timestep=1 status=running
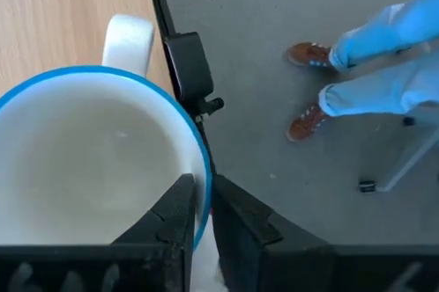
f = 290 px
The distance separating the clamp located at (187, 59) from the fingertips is 5 inches.
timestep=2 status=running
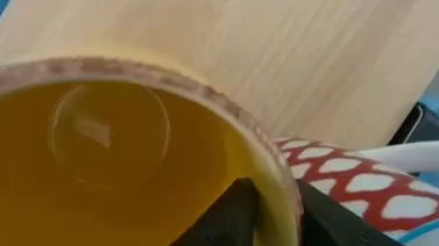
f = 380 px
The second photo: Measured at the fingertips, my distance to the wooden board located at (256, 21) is 4 inches.
